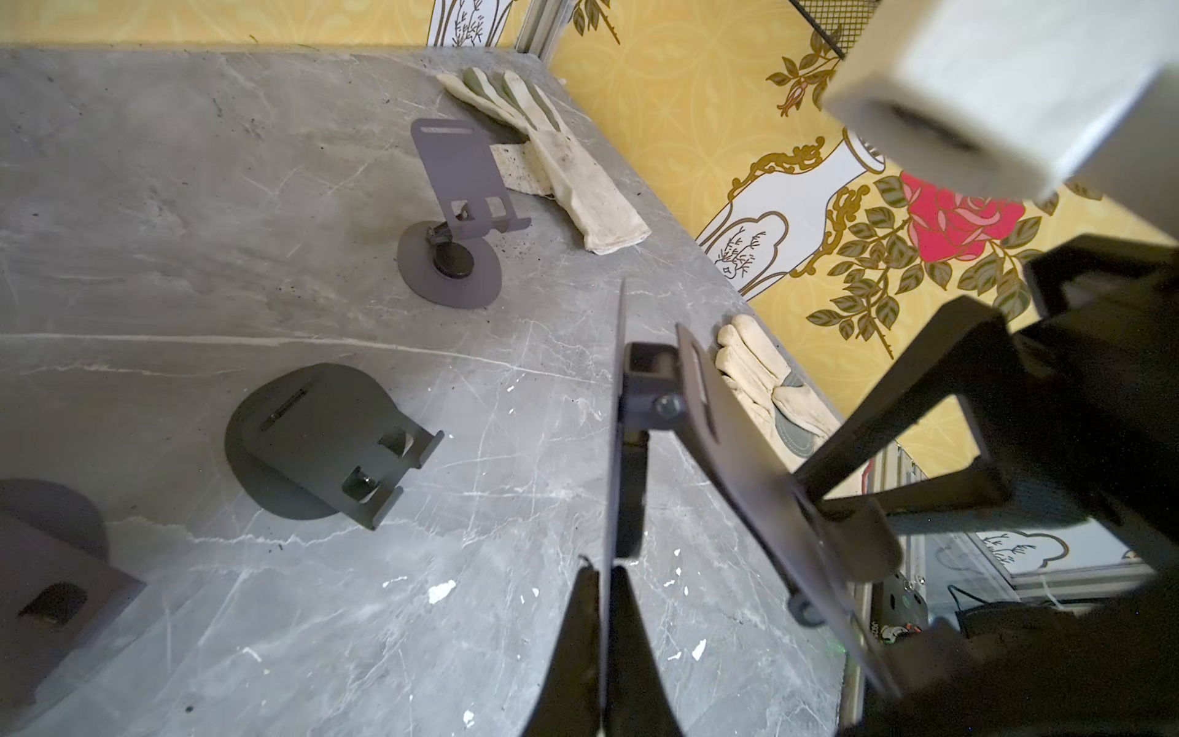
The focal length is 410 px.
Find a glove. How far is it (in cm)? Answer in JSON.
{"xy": [608, 221], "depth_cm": 45.3}
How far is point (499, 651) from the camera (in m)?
0.235
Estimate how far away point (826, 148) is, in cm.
50.1
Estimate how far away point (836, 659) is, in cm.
36.1
